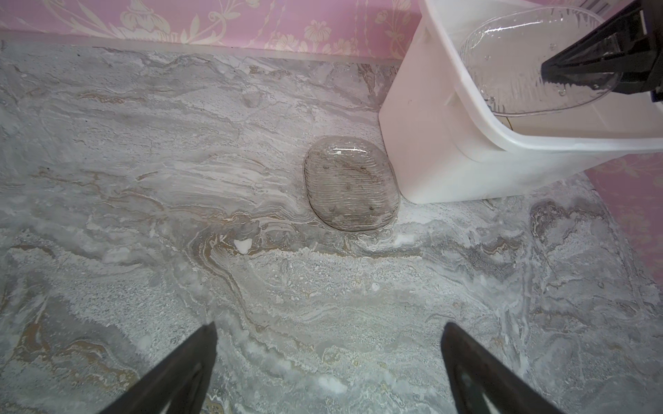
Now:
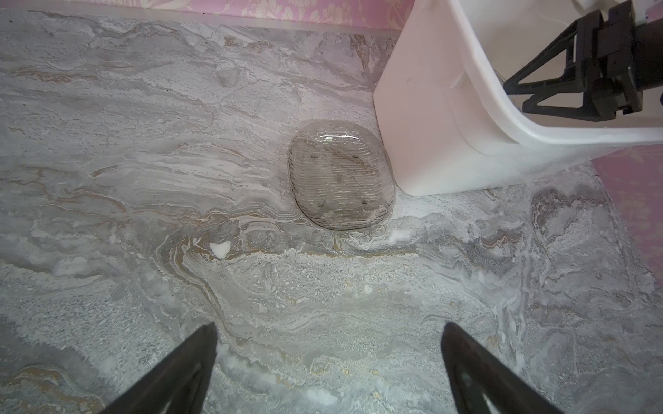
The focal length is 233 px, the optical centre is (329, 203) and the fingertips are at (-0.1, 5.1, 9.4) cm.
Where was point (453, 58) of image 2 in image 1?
[445, 82]
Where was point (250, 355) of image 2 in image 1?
[268, 341]
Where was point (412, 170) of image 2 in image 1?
[414, 180]
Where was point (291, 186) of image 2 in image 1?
[306, 192]
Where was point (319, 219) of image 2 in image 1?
[330, 222]
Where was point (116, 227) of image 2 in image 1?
[155, 223]
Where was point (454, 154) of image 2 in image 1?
[450, 162]
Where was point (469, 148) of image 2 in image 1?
[462, 156]
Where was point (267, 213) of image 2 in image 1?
[284, 215]
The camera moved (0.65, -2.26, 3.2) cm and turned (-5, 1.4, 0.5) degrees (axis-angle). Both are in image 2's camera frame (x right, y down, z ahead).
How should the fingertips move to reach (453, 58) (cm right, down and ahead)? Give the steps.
Match in image 1: (445, 82)
Lens distortion: small
Corrected for the turn = (445, 82) rotated by (5, -1.4, -0.5) degrees = (443, 56)
Parallax in x = 443 - 453 = -10 px
Pixels from centre = 443 - 329 = 114 px
Depth = (focal length · move right - pixels from centre · move ahead) / parallax = (233 · 0.65 - 114 · 3.2) / (-10) = (151.45 - 364.8) / (-10) = -213.35 / (-10) = 21.3 cm
Right of the camera ≈ 11.4 cm
Down from the camera ≈ -12.3 cm
From the fingertips = (right, down, depth) - fingertips = (11.4, -12.3, 21.3) - (-0.1, 5.1, 9.4) = (11.5, -17.4, 11.9) cm
Between the fingers? no
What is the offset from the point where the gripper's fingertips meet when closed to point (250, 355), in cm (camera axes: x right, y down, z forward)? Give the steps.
Match in image 1: (268, 341)
Lens distortion: small
Corrected for the turn = (268, 341) rotated by (5, -1.4, -0.5) degrees = (266, 316)
Parallax in y = 316 - 355 = -39 px
Pixels from centre = 316 - 203 = 113 px
Depth = (focal length · move down - pixels from centre · move ahead) / parallax = (233 · (-2.26) - 113 · 3.2) / (-39) = (-526.58 - 361.6) / (-39) = -888.18 / (-39) = 22.8 cm
Right of the camera ≈ -7.7 cm
Down from the camera ≈ 13.9 cm
From the fingertips = (right, down, depth) - fingertips = (-7.7, 13.9, 22.8) - (-0.1, 5.1, 9.4) = (-7.6, 8.8, 13.4) cm
Between the fingers? no
